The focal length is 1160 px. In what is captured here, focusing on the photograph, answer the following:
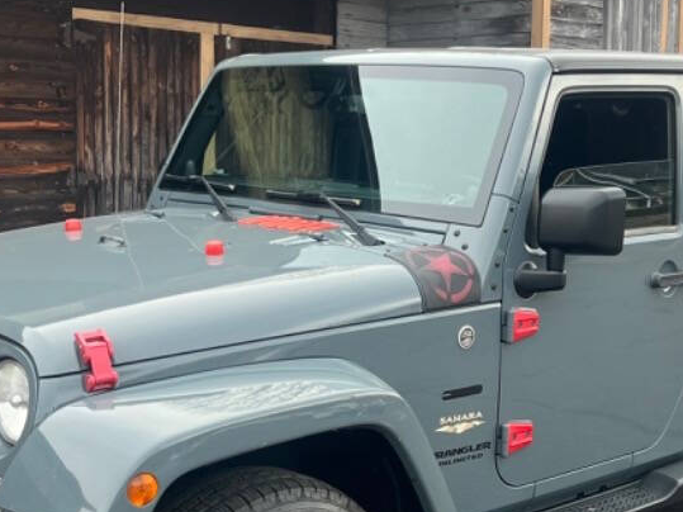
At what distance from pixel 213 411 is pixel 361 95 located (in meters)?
1.55

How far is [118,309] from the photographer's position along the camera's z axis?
270 cm

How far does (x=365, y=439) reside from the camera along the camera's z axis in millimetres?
3011

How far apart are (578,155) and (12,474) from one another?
6.57 ft

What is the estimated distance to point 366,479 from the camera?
3181 mm

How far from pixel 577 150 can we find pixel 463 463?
1.06m

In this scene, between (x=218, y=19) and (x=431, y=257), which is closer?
(x=431, y=257)

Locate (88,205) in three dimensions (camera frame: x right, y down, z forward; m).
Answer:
(-1.86, -0.36, 8.65)

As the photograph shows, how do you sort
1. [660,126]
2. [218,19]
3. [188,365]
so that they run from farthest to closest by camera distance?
1. [218,19]
2. [660,126]
3. [188,365]

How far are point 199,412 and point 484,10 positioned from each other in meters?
7.76

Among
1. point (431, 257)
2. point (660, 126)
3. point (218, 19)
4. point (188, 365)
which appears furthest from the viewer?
point (218, 19)

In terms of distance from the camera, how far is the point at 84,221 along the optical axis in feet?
13.1

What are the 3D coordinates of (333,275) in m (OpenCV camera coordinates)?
(-0.02, 0.05, 3.02)

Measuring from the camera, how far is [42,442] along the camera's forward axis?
96.6 inches

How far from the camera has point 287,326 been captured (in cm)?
287

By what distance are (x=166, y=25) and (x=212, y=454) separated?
6954 mm

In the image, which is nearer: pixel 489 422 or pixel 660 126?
pixel 489 422

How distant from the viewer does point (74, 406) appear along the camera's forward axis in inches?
99.2

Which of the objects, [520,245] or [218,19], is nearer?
[520,245]

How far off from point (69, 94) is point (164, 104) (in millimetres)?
890

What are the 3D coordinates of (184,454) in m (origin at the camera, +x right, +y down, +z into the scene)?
(-0.33, 0.42, 2.45)

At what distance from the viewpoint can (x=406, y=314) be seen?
3.07m

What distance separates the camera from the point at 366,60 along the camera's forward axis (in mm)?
3880
